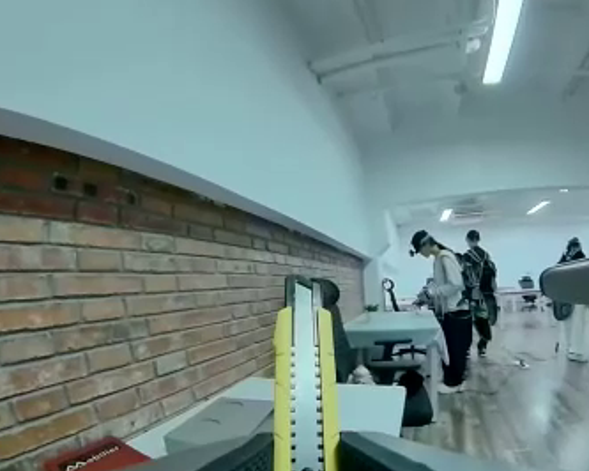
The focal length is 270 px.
The point at (59, 346) from the point at (522, 154), distance (m)?
4.01 m.
Tell me how far into the scene the point at (174, 179) sits, measured from the camera. I need it in m.
0.72 m.
How far off is the point at (432, 115) from whoever took this picture (m)?
3.17 m.
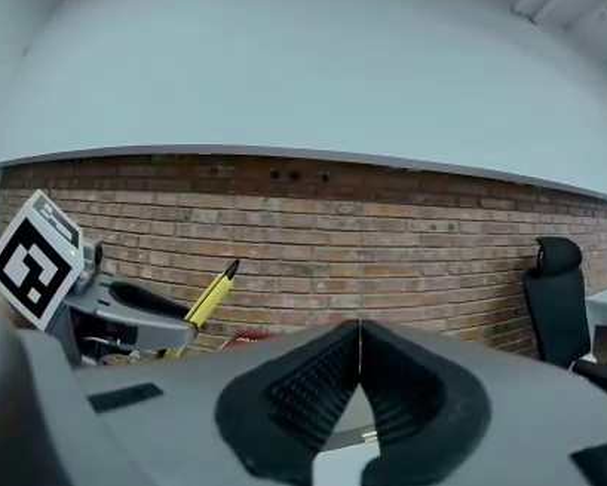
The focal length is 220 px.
The point at (285, 213) from the point at (448, 199), distance (m)?
0.65 m.
Tell me how far into the scene the point at (376, 149) sits, measured from the camera. I need it in m.
0.66 m.
How far off is the point at (285, 213) from whoever took this picture (m)?
0.82 m.
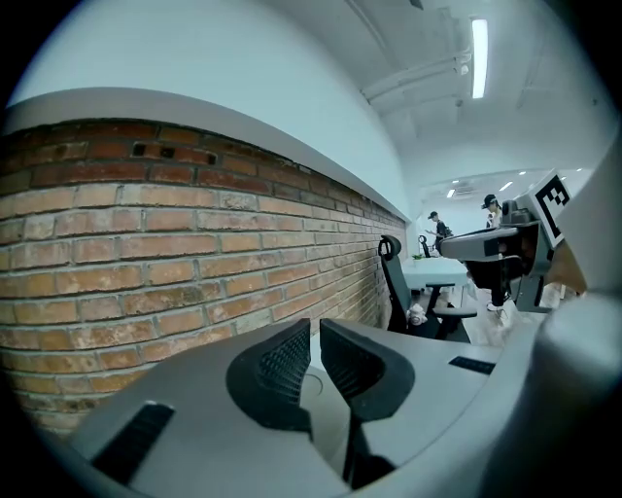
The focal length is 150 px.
The point at (442, 183) from the point at (418, 156), distance (m)?
0.67 m.
Tell me how far into the scene the point at (314, 149) sits, measured from the camera. I need it in m.
0.41 m.
How far off is the point at (209, 246) from whoever took this picture (m)?
0.31 m.
